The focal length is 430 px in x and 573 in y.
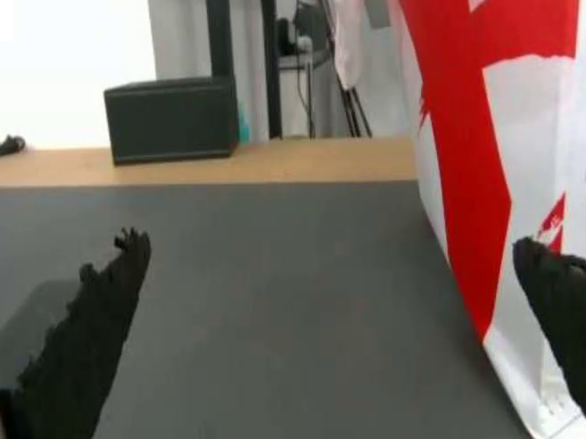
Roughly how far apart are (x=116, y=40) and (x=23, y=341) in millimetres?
879

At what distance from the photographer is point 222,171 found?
2.180 ft

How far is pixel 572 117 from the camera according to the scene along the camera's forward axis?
0.182 meters

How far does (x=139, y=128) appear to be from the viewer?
0.731 metres

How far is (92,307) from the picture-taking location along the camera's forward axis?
96 millimetres

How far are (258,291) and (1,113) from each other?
86.3cm

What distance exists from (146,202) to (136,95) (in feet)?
0.720

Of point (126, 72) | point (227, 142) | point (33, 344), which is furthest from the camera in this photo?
point (126, 72)

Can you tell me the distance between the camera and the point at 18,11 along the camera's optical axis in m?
0.881

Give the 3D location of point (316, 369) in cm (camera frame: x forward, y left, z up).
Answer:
(27.0, -1.5, -7.1)

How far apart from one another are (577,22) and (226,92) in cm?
59.0

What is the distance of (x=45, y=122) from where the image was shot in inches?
36.39

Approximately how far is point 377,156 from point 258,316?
16.38 inches

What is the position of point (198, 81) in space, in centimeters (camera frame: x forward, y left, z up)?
(74.6, 16.1, 17.5)

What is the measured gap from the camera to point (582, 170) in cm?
18.4

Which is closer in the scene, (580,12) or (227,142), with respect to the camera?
(580,12)

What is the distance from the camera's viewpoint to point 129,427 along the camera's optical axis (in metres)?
0.240

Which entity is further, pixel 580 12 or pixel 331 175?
pixel 331 175

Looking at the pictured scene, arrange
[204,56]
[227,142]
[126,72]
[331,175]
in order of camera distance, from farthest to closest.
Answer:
[204,56], [126,72], [227,142], [331,175]

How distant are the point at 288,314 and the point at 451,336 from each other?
11.5 centimetres

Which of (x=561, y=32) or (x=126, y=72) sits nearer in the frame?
(x=561, y=32)

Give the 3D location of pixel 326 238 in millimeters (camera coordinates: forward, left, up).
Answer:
(431, -33, -15)

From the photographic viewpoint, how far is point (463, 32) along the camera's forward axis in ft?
0.702
